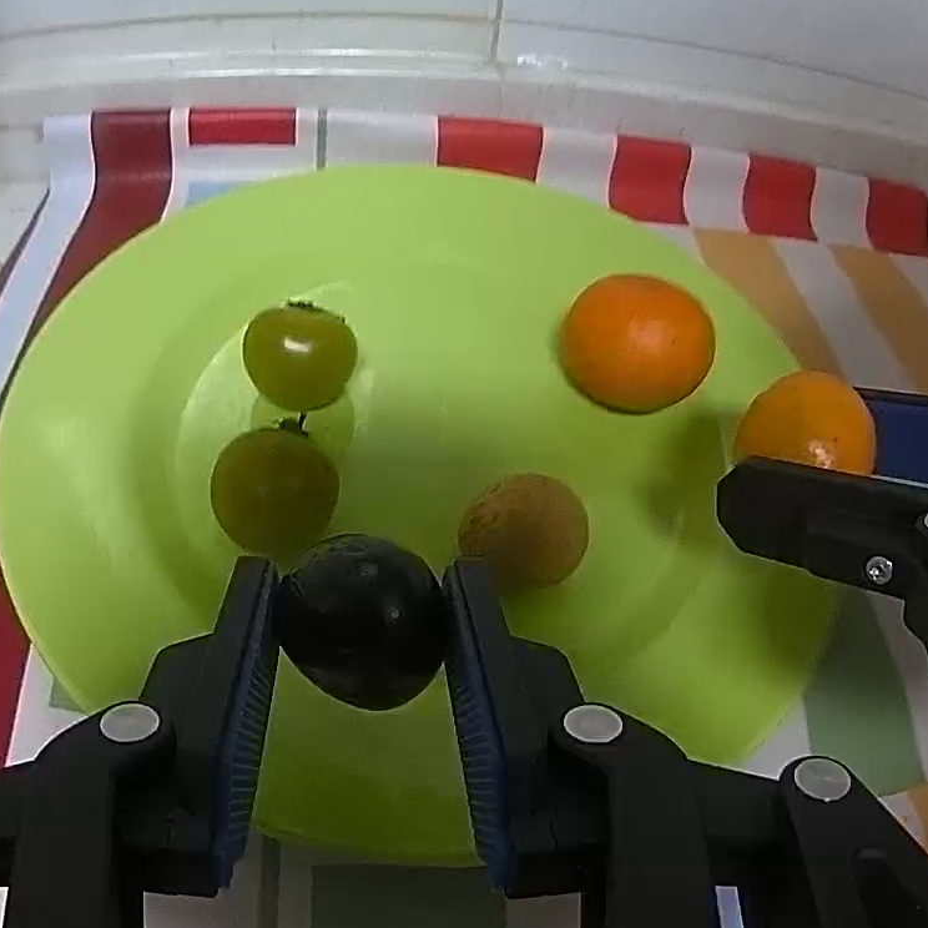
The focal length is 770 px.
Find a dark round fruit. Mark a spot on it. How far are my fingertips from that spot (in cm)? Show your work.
Where the fingertips would meet: pixel (357, 586), depth ≈ 13.1 cm
Dark round fruit: pixel (364, 616), depth ≈ 10.3 cm
Forward = object depth - fingertip depth = 10.3 - 13.1 = -2.8 cm
Right of the fingertips ≈ 0.1 cm
Down from the fingertips ≈ -0.3 cm
Total distance = √(forward² + right² + down²) = √((-2.8)² + 0.1² + (-0.3)²) = 2.8 cm
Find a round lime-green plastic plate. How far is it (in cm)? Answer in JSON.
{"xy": [454, 273], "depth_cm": 23.9}
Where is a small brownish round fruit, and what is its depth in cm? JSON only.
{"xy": [530, 526], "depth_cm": 15.4}
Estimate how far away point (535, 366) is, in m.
0.21
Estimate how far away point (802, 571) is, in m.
0.15
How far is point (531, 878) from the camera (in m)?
0.06
